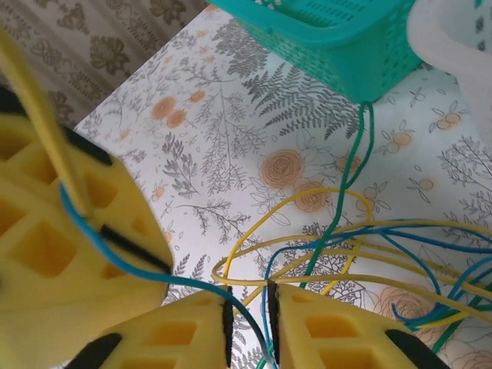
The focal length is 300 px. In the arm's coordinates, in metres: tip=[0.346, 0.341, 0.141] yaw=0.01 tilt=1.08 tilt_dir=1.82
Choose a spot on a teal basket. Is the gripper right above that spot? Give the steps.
Teal basket: at (338, 38)
Going straight down, the gripper lands at: (333, 340)
Error right in the picture: about 0.048 m
Error up in the picture: about 0.132 m
Picture right, in the arm's axes = (cos(yaw), sin(yaw)) = (cos(0.01), sin(0.01)) = (1.000, 0.010)
Picture up, in the arm's axes = (-sin(yaw), cos(yaw)) = (-0.010, 1.000)
Move = error right * picture right + error up * picture up = 0.048 * (1.000, 0.010) + 0.132 * (-0.010, 1.000) = (0.047, 0.132) m
New position = tip + move = (0.346, 0.341) + (0.047, 0.132) = (0.393, 0.473) m
Distance to move = sqrt(0.047^2 + 0.132^2) = 0.140 m
Lined up (within 0.02 m)? 0.140 >= 0.02, so no
